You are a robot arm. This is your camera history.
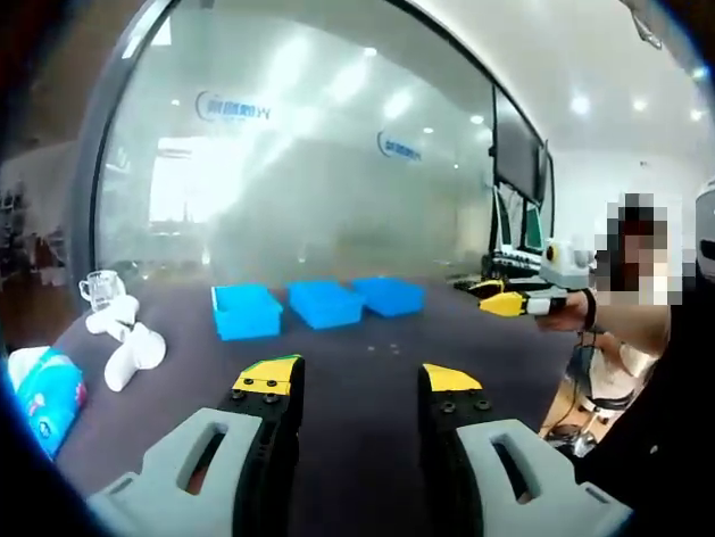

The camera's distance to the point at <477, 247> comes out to 1349 mm.
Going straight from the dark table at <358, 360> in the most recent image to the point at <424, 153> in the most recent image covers 942 mm.
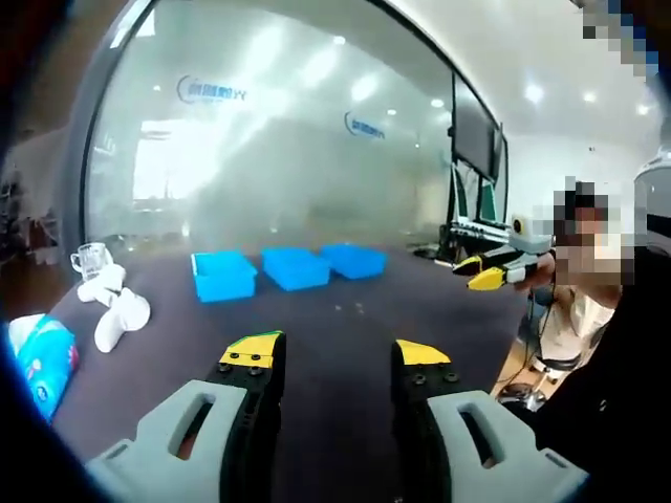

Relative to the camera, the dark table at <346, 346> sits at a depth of 279 mm.
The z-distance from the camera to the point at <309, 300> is 417 mm.
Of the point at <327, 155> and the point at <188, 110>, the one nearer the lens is the point at <188, 110>.
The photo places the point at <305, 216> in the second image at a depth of 796 mm.
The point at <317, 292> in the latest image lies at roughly 454 mm from the camera.
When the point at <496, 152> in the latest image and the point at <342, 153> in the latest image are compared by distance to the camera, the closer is the point at <342, 153> in the latest image.
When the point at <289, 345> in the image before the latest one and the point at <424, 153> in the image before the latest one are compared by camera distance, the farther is the point at <424, 153> in the image before the latest one.
